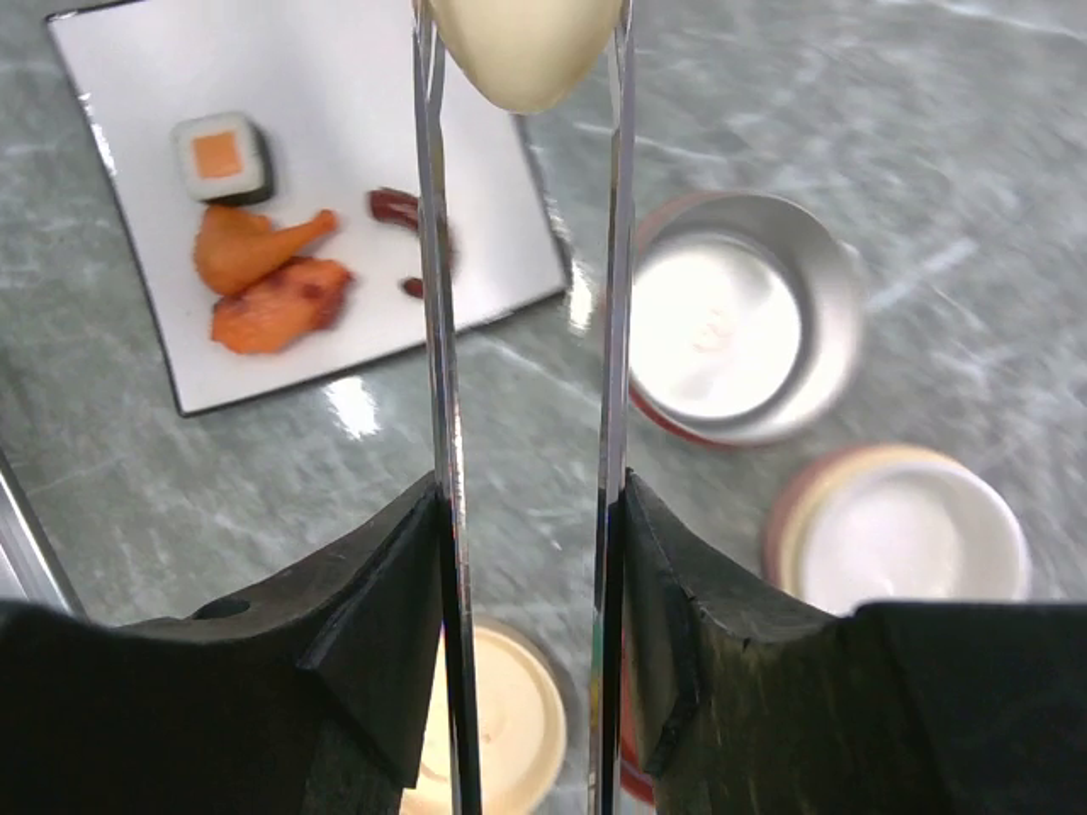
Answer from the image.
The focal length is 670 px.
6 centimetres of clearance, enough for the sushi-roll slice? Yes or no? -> yes
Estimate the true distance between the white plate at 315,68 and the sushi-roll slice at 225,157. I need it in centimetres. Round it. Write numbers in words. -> seven centimetres
